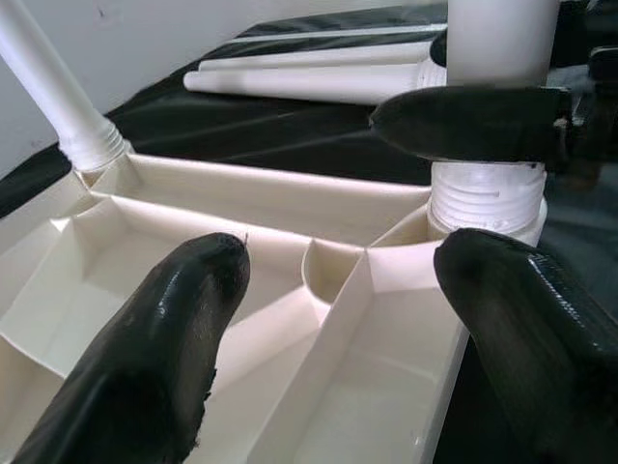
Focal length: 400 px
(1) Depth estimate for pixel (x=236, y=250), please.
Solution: 9.0 centimetres
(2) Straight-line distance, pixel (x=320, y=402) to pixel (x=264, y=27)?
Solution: 88.9 centimetres
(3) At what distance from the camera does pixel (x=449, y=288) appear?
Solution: 9.6 centimetres
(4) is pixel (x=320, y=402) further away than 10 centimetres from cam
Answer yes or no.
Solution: yes
